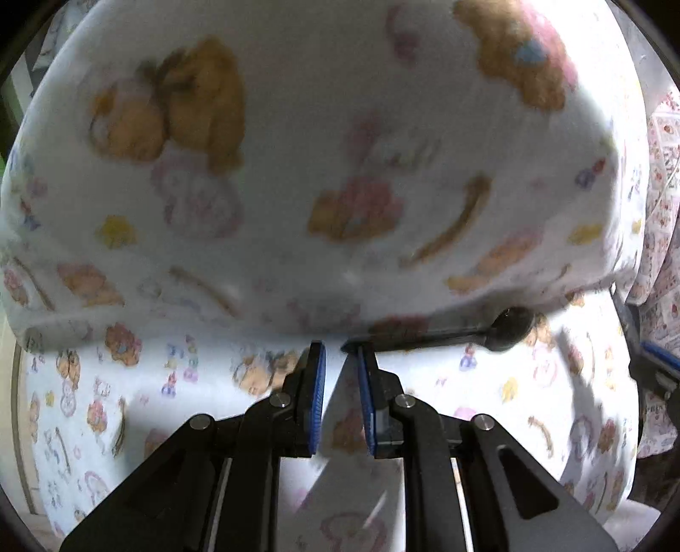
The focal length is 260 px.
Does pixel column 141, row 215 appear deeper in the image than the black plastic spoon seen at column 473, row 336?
Nope.
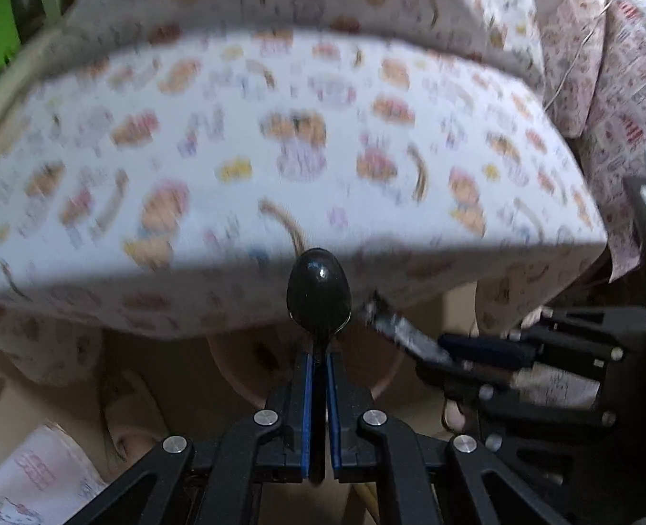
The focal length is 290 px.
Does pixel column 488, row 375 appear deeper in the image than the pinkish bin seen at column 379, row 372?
Nope.
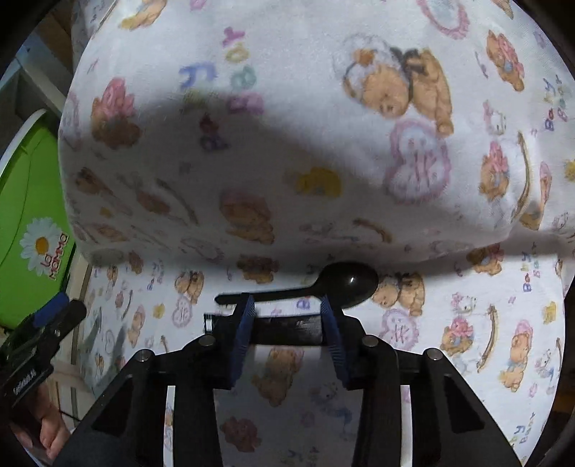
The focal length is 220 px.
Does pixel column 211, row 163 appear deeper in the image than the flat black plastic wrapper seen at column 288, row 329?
Nope.
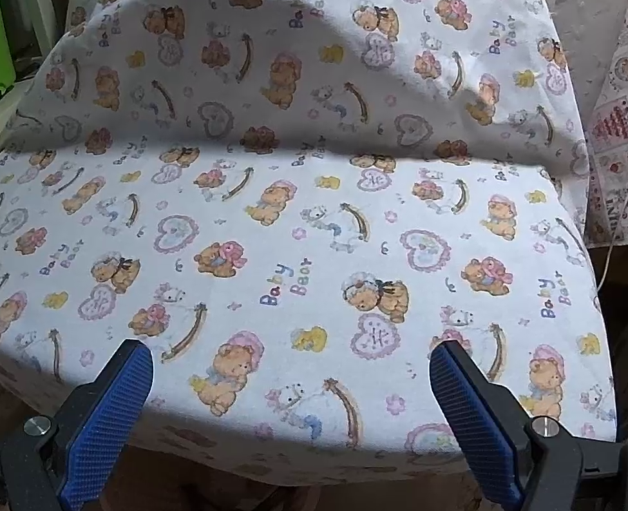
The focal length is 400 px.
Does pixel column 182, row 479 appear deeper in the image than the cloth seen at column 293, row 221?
Yep.
